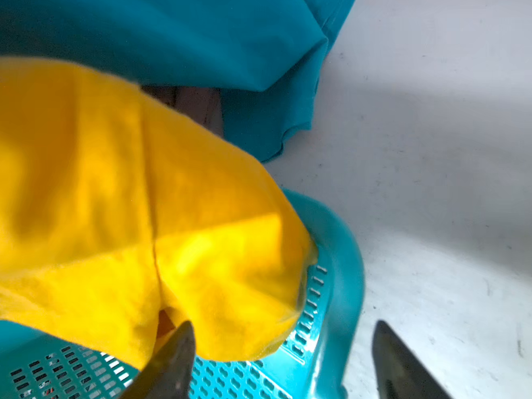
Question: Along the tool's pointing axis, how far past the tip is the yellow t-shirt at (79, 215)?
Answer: 0.6 centimeters

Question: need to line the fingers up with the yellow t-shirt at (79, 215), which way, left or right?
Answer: Left

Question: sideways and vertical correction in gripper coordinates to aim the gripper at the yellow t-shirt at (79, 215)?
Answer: 6.2 centimeters left / 4.2 centimeters up

